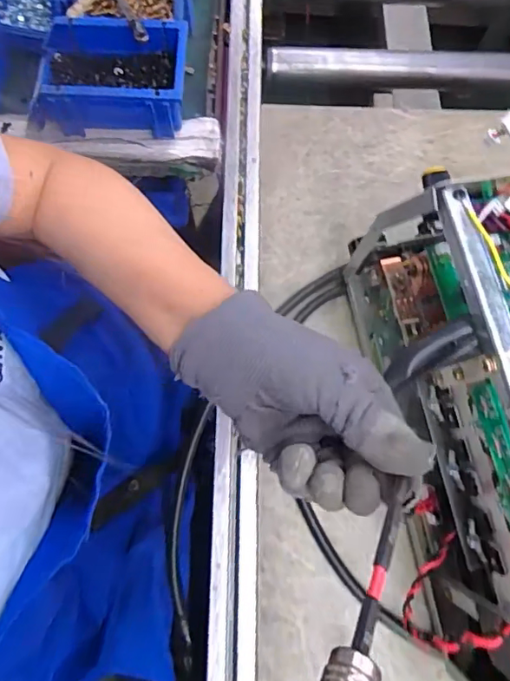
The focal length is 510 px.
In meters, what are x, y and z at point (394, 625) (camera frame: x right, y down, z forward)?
(0.117, 0.229, 0.466)

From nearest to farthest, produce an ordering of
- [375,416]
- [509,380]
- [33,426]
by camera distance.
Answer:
[375,416] < [509,380] < [33,426]

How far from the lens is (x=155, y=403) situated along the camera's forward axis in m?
0.539

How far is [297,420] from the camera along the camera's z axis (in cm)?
28.0

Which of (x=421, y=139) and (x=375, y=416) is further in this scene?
(x=421, y=139)

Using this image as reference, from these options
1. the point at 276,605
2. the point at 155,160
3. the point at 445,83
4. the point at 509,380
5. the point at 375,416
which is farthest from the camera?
the point at 445,83

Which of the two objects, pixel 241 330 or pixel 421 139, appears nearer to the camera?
pixel 241 330

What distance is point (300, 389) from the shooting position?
0.260 m

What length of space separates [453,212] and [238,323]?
0.149 m

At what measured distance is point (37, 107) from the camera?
47.9 centimetres

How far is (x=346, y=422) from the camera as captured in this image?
25.0 cm

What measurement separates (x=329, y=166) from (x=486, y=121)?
190mm

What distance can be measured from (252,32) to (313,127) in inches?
6.57

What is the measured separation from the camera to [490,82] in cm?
62.0

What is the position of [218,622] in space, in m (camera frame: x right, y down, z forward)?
(-0.030, 0.231, 0.478)

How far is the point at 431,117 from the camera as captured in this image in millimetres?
572

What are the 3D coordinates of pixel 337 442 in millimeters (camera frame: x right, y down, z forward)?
(45, 52, 285)

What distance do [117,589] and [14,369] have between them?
0.315 m

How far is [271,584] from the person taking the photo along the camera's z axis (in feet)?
1.582

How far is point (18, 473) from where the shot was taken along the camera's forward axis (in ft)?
0.960

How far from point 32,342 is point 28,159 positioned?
0.134 meters

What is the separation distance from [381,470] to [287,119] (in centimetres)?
45.3
